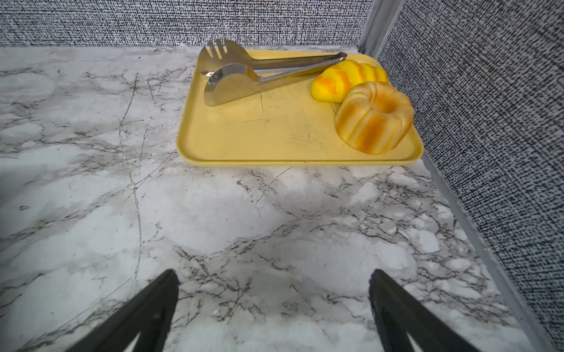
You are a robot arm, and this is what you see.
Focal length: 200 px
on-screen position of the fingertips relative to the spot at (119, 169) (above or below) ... below
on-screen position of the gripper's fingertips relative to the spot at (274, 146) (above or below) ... below
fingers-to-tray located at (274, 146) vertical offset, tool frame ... up by 0.4 cm
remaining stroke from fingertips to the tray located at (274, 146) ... 17.6 cm
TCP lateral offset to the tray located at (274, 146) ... left by 0.5 cm
